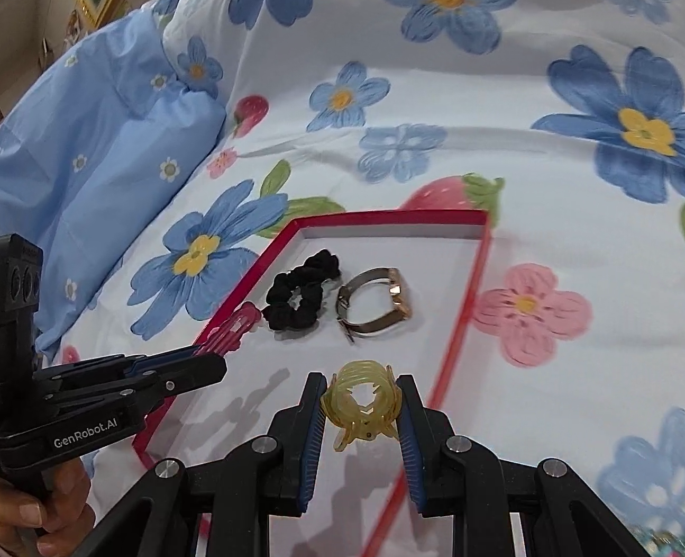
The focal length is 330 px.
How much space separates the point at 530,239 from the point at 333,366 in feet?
0.582

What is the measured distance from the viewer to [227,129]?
0.635 meters

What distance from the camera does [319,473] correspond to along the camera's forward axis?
0.168 m

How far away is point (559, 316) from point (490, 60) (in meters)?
0.338

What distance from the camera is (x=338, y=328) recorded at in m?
0.247

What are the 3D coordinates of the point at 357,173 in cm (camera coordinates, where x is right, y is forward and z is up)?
(1.7, 38.5, 12.9)

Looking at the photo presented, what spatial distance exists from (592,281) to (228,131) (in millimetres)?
700

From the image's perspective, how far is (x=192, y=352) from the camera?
0.190m

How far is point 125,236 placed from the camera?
0.535 metres

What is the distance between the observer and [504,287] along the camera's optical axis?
0.207 metres

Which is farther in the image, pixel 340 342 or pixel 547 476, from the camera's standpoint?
pixel 340 342

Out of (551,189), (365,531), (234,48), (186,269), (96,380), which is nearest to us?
(365,531)

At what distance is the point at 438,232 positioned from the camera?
0.267 m

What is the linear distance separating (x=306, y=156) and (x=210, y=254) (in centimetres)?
19.0

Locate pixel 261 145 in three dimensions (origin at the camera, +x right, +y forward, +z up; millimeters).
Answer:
(-142, 525, 232)

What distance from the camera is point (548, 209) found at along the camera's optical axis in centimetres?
22.7

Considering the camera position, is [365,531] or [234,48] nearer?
[365,531]

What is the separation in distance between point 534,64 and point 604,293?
1.014 ft

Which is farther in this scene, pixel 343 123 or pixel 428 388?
pixel 343 123

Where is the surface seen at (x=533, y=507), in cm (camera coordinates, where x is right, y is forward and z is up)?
(4.7, 5.5, -5.6)

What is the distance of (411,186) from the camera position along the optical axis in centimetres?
33.4

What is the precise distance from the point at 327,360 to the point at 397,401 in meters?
0.128

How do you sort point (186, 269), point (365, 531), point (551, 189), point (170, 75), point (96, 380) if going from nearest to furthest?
point (365, 531), point (96, 380), point (551, 189), point (186, 269), point (170, 75)
